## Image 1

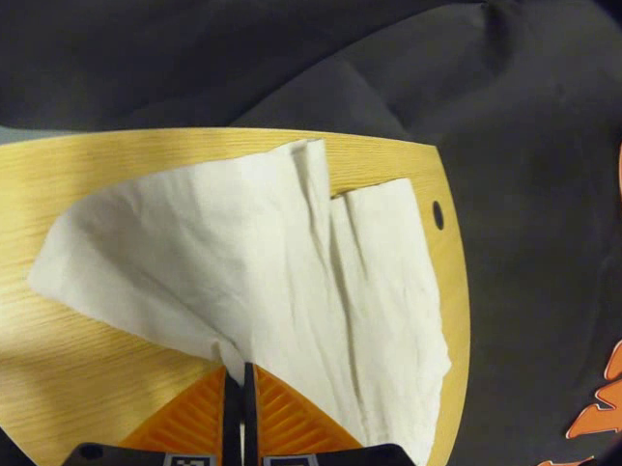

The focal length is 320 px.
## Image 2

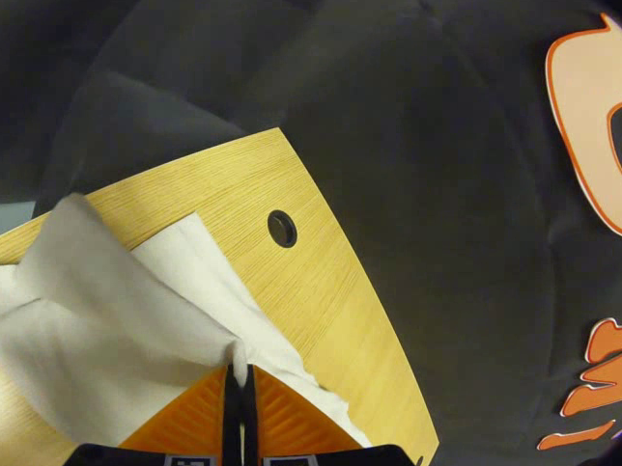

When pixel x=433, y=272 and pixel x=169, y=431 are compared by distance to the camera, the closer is pixel x=169, y=431.
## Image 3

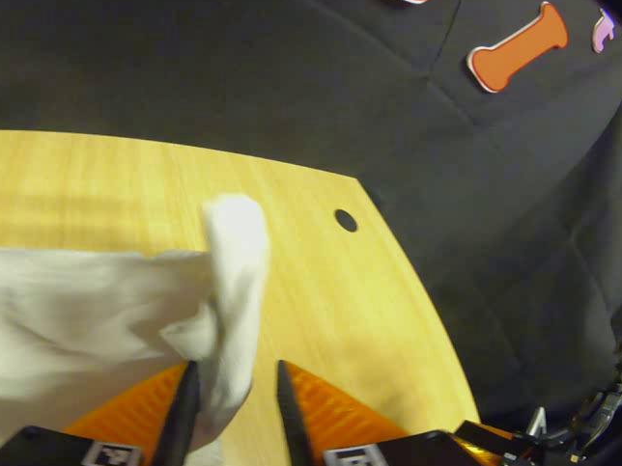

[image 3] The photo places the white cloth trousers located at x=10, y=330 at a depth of 14.4 centimetres.
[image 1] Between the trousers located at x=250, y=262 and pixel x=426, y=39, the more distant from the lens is pixel x=426, y=39.
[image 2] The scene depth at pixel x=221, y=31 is 32.8 centimetres.
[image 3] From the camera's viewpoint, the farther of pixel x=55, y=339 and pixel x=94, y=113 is pixel x=94, y=113.
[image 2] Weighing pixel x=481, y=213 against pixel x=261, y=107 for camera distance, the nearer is pixel x=481, y=213.
